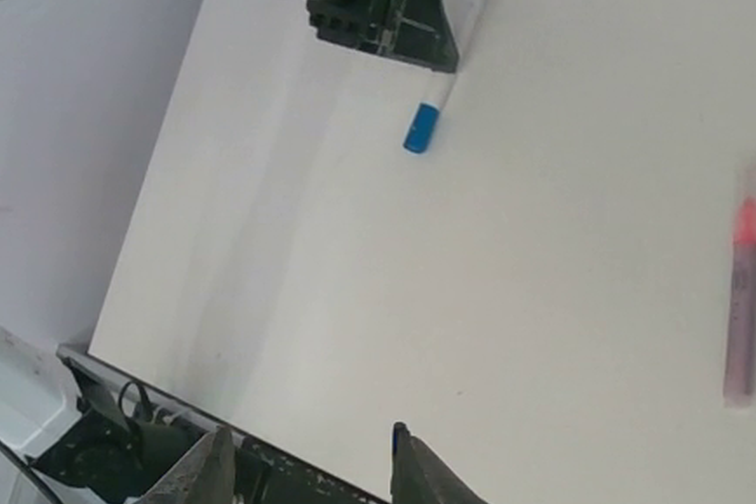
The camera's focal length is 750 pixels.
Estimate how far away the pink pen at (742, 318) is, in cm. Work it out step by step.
Real size ≈ 12.5 cm
Opposite edges: (735, 406), (755, 162)
Size in the image = √((755 - 735)² + (406 - 162)²) = 245 px
Depth = focal length · real size / size in the image = 750 · 12.5 / 245 = 38.3 cm
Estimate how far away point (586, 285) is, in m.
0.429
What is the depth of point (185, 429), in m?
0.644
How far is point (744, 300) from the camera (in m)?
0.367
